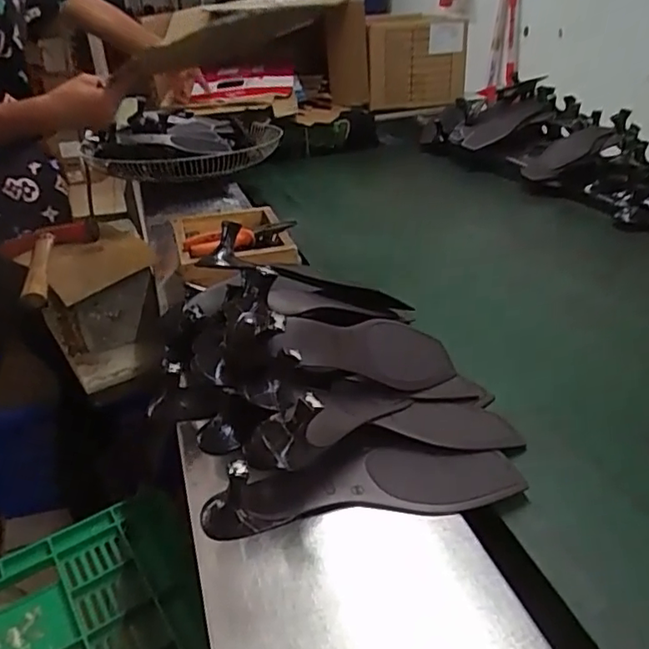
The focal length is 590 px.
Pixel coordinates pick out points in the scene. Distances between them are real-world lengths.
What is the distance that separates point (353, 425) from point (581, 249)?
24.11 inches

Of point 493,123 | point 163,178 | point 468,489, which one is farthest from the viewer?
point 493,123

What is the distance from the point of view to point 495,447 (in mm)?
527

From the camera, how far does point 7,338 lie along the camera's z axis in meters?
1.215

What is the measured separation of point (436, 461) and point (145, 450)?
1.039 meters

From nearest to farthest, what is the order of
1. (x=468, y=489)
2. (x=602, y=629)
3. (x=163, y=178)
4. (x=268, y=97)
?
(x=602, y=629), (x=468, y=489), (x=163, y=178), (x=268, y=97)

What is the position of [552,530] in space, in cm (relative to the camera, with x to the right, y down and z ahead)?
(17.7, 16.0, 46.1)

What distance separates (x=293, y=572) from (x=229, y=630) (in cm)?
5.7

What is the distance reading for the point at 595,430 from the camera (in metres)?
0.584

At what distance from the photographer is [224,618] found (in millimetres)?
386

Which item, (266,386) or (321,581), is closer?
(321,581)

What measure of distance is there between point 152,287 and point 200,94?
1.167 meters

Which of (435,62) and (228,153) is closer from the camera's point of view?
(228,153)

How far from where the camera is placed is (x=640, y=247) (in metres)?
0.945

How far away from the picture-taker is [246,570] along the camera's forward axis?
42.1 cm

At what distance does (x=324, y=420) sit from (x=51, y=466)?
1.239 metres

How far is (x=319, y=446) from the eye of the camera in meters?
0.465

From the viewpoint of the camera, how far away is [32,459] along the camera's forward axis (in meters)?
1.474

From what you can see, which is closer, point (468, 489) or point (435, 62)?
point (468, 489)

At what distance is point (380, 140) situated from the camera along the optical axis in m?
1.918

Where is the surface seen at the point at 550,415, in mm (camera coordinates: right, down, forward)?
(228, 92, 600)

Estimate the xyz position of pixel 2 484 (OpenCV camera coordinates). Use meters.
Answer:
(-0.828, 0.411, 1.528)

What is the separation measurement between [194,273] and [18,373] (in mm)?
780
